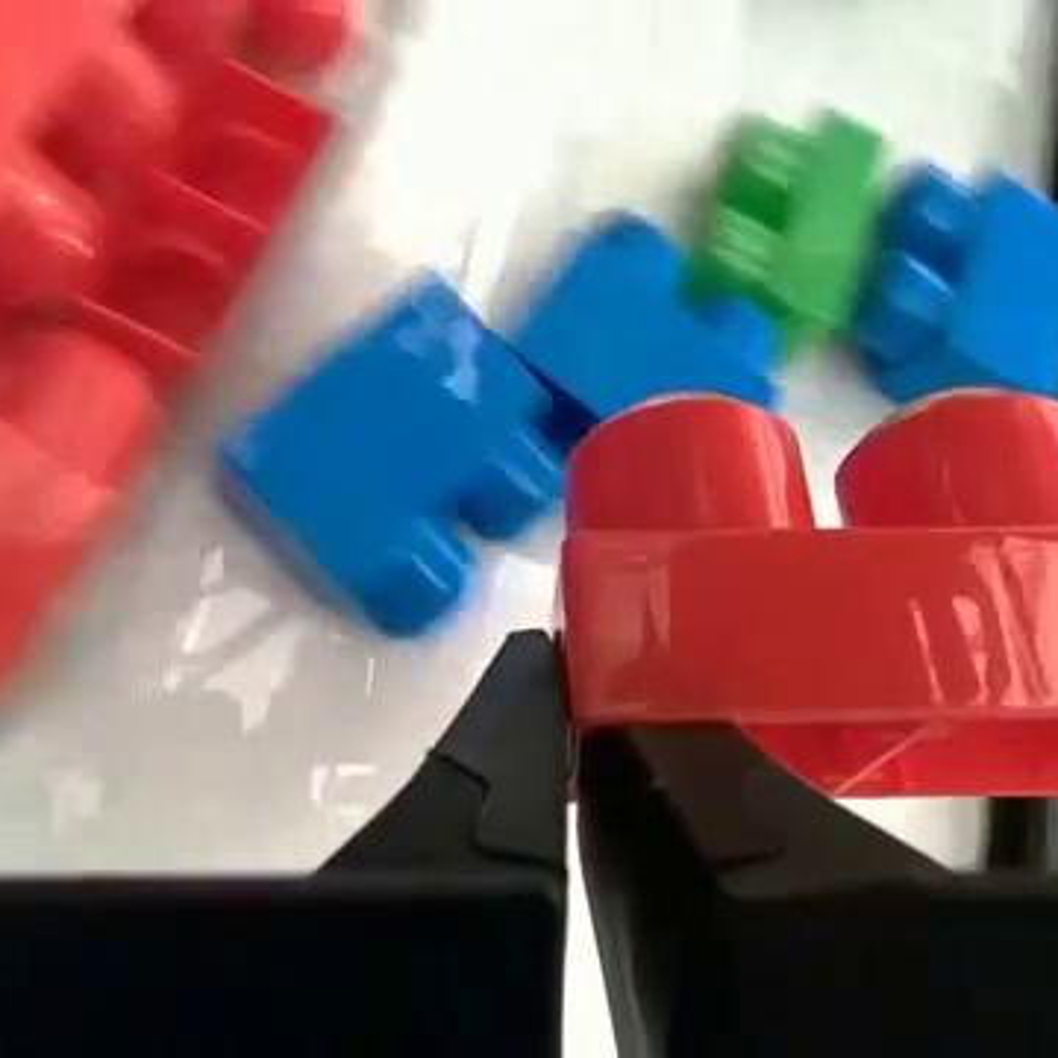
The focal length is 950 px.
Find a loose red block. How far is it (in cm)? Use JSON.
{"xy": [900, 589], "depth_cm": 8.8}
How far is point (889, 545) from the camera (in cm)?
9.0
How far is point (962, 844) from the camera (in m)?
0.257
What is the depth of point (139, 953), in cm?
3.3
